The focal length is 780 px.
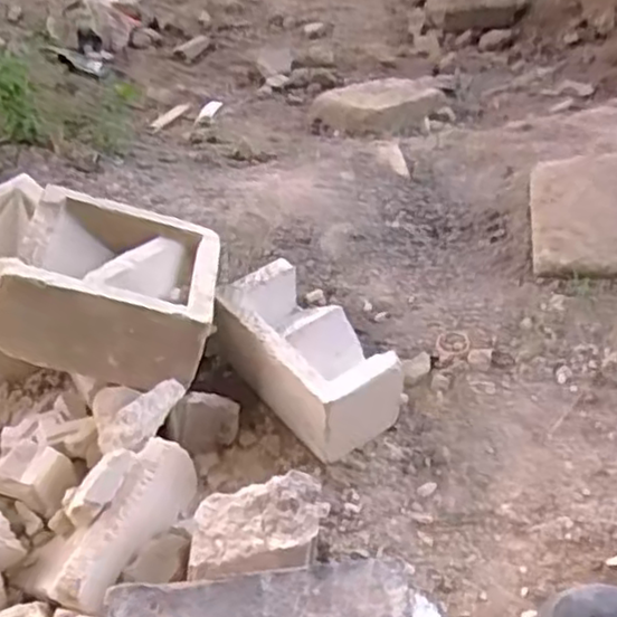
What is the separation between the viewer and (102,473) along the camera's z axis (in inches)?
26.16

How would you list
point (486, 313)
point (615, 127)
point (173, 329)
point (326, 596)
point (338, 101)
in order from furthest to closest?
point (338, 101) > point (615, 127) > point (486, 313) > point (173, 329) > point (326, 596)

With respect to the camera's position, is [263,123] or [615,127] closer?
[615,127]

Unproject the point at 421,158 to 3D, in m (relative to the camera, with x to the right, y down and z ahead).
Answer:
(0.171, -0.226, 1.192)

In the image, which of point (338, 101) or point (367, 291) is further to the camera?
point (338, 101)

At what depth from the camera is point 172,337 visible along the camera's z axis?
0.76m

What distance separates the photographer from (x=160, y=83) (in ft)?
5.78

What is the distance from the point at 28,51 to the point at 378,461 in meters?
1.38

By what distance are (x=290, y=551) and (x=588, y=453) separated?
0.33 m

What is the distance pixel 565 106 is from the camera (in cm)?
147.9

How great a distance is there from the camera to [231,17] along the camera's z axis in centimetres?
195.9

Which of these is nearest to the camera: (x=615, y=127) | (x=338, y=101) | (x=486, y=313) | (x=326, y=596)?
(x=326, y=596)

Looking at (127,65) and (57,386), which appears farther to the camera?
(127,65)

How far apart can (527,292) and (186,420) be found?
0.42 m

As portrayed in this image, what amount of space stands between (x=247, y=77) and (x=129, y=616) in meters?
1.35

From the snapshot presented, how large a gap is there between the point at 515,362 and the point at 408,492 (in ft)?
0.65

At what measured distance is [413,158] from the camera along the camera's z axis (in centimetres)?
119.3

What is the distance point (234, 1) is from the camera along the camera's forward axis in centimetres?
201.7

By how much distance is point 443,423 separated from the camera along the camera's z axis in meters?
0.81

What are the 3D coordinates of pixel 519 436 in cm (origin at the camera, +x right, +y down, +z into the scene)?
(21.5, 13.1, 78.9)

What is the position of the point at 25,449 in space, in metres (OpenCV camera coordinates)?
(-0.268, 0.134, 0.730)

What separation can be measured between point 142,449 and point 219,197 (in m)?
0.47

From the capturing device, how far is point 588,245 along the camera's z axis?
35.91 inches
